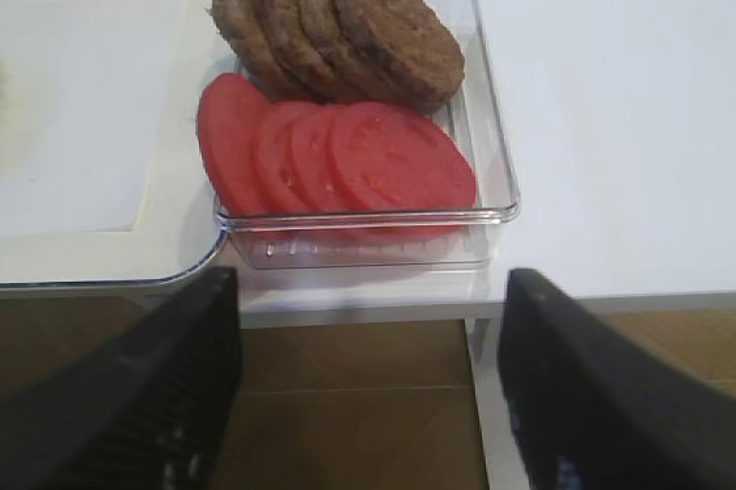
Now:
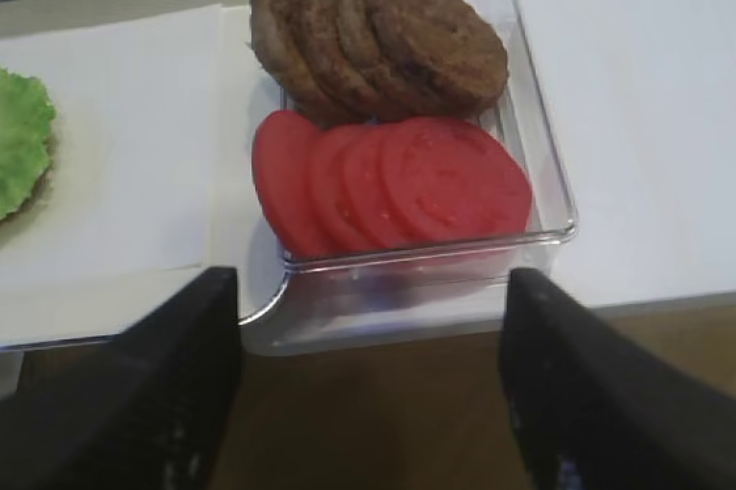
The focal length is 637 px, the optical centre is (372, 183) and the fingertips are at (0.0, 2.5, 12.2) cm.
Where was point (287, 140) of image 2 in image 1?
[237, 105]
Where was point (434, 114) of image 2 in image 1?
[387, 101]
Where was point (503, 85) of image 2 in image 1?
[458, 85]
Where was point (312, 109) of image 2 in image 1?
[266, 82]
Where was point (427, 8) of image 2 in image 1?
[390, 3]
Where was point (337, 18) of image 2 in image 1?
[300, 0]
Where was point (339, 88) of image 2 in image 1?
[295, 63]
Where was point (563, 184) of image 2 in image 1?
[509, 176]
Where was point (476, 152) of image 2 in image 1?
[426, 143]
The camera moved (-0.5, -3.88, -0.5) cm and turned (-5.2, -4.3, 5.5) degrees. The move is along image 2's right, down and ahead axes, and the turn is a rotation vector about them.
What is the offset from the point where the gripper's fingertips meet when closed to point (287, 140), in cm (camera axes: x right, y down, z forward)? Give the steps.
Match in image 1: (237, 105)
Lens distortion: small
Corrected for the turn = (237, 105) rotated by (5.2, 4.3, -5.5) degrees = (275, 58)
Disparity in y = 58 − 140 = -82 px
Pixels from centre = 58 − 183 = -125 px
Depth = (focal length × move down − pixels from centre × move ahead) / disparity = (637 × (-3.88) − (-125) × (-0.5)) / (-82) = (-2471.56 − 62.5) / (-82) = -2534.06 / (-82) = 30.9 cm
Right of the camera = (x − centre x) × depth / focal length = (287 − 372) × 30.9 / 637 = -4.1 cm
Down from the camera = (y − centre y) × depth / focal length = (140 − 183) × 30.9 / 637 = -2.1 cm
From the fingertips = (right, down, depth) − fingertips = (-4.1, -2.1, 30.9) − (0.0, 2.5, 12.2) = (-4.1, -4.6, 18.7) cm
Would closing now pinch that exact spot? no
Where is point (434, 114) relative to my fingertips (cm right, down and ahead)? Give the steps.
Match in image 1: (387, 101)
Lens distortion: small
Corrected for the turn = (387, 101) rotated by (5.2, 4.3, -5.5) degrees = (425, 38)
Disparity in y = 38 − 114 = -76 px
Pixels from centre = 38 − 183 = -145 px
Depth = (focal length × move down − pixels from centre × move ahead) / disparity = (637 × (-3.88) − (-145) × (-0.5)) / (-76) = (-2471.56 − 72.5) / (-76) = -2544.06 / (-76) = 33.5 cm
Right of the camera = (x − centre x) × depth / focal length = (434 − 372) × 33.5 / 637 = 3.3 cm
Down from the camera = (y − centre y) × depth / focal length = (114 − 183) × 33.5 / 637 = -3.6 cm
From the fingertips = (right, down, depth) − fingertips = (3.3, -3.6, 33.5) − (0.0, 2.5, 12.2) = (3.3, -6.1, 21.3) cm
Would closing now pinch that exact spot? no
